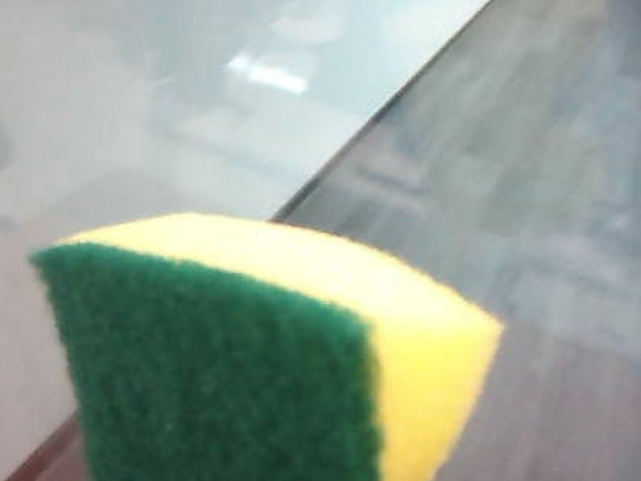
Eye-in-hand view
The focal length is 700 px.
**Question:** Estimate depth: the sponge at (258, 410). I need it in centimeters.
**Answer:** about 8.6 centimeters

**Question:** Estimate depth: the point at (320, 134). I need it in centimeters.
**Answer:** about 204.8 centimeters

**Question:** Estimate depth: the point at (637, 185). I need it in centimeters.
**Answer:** about 262.0 centimeters

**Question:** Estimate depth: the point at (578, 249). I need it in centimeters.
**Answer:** about 219.8 centimeters

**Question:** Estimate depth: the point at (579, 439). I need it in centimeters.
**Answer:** about 154.8 centimeters

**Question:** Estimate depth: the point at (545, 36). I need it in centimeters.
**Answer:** about 391.8 centimeters

